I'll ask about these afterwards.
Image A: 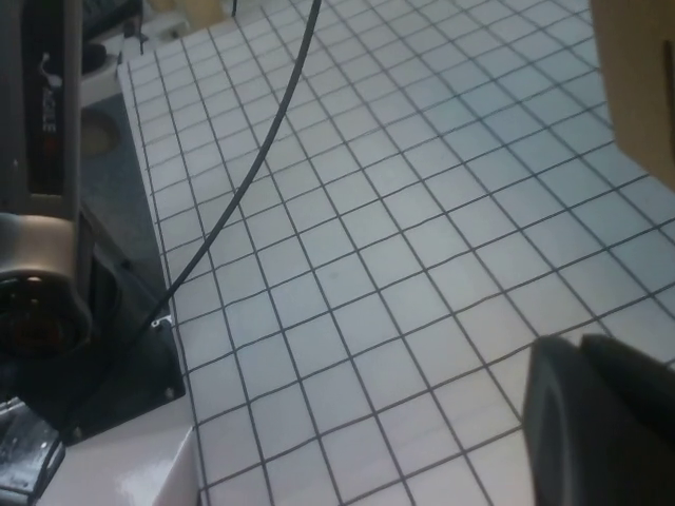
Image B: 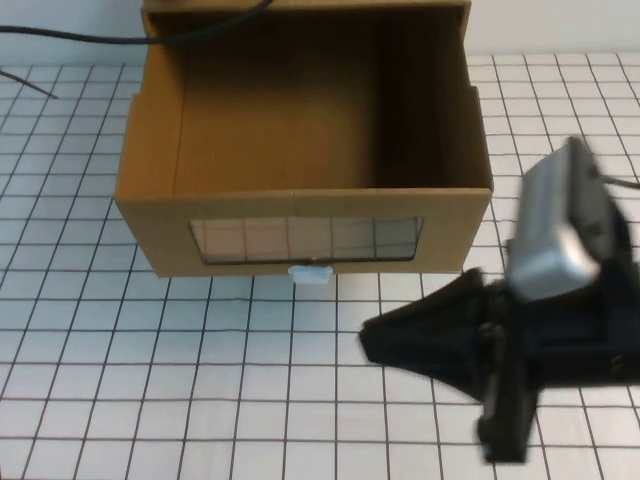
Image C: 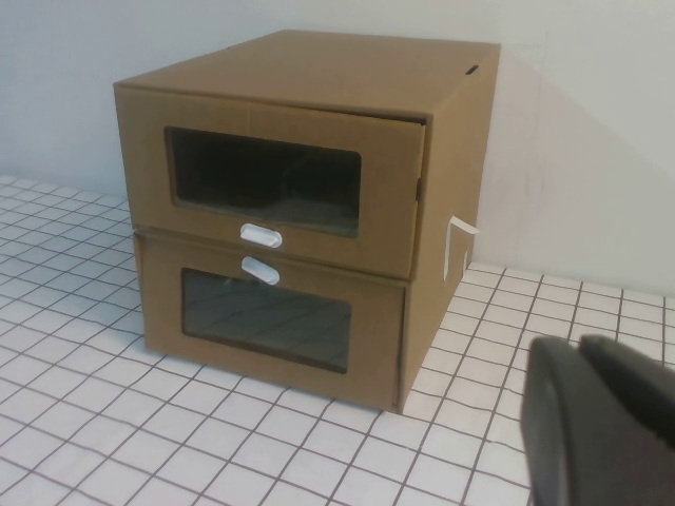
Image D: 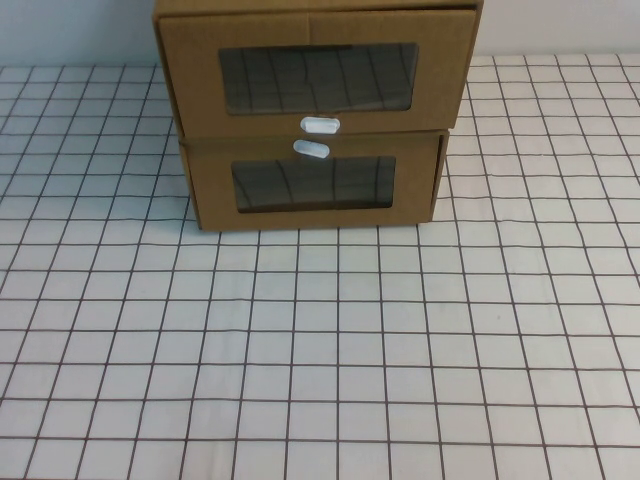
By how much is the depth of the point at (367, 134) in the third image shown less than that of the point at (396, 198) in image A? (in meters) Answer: 0.078 meters
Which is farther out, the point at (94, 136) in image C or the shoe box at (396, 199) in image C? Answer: the point at (94, 136) in image C
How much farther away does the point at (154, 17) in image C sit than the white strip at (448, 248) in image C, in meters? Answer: ~0.241 meters
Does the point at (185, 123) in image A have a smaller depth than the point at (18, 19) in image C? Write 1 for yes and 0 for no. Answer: 1
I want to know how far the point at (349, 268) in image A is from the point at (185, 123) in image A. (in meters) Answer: ~0.329 meters
